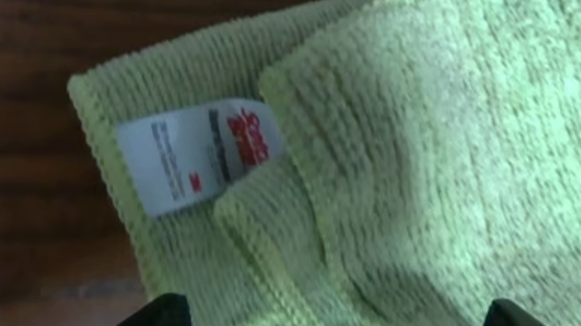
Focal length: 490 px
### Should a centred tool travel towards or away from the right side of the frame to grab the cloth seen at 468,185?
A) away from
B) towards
B

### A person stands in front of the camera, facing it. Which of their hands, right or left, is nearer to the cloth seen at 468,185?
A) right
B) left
B

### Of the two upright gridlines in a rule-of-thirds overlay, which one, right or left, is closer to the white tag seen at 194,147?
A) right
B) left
B

